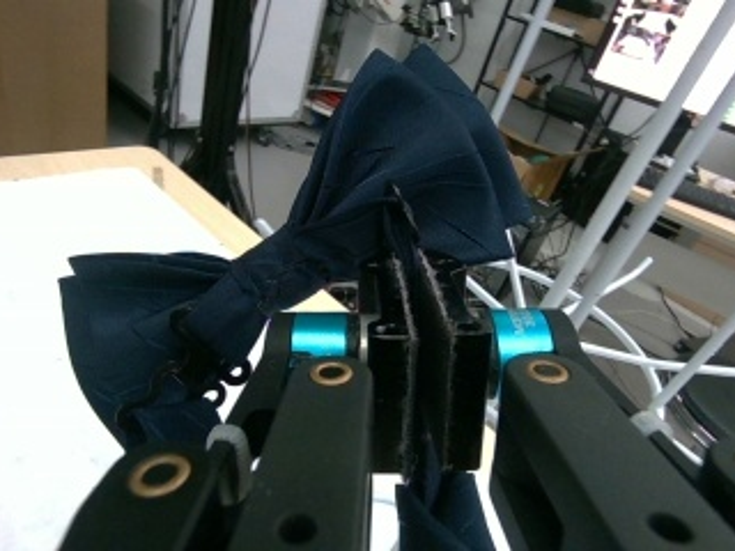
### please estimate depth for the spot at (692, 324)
Approximately 84.3 inches.

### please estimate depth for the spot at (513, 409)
Approximately 2.7 inches.

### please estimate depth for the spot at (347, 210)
Approximately 4.8 inches.

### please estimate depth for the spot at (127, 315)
Approximately 5.5 inches.

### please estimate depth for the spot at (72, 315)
Approximately 5.4 inches.

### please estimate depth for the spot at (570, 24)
Approximately 102.4 inches.

